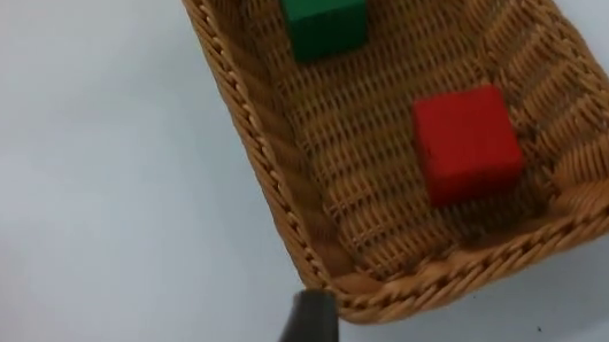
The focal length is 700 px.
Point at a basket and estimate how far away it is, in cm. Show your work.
Pixel: (236, 71)
Edge pixels: (243, 142), (555, 4)
Size in pixels = √((555 − 243)² + (142 − 4)²) = 341 px
True size ≈ 19.5 cm
Depth = focal length × true size ÷ size in pixels = 700 × 19.5 ÷ 341 = 40.0 cm
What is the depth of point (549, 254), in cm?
35.0
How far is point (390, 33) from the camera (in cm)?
47.2
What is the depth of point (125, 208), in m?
0.450
